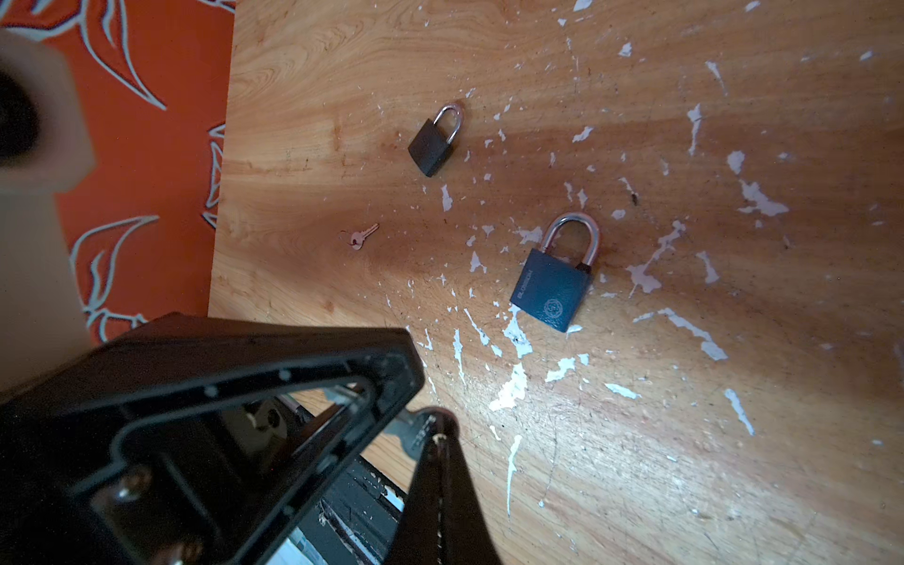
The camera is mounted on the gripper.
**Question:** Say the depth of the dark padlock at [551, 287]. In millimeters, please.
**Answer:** about 183mm

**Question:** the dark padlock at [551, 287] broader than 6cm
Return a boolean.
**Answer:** false

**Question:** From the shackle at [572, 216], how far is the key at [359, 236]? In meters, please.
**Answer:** about 0.202m

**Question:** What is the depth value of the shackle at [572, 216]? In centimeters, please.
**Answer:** about 18.3cm

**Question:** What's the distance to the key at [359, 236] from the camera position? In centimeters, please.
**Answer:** about 31.1cm

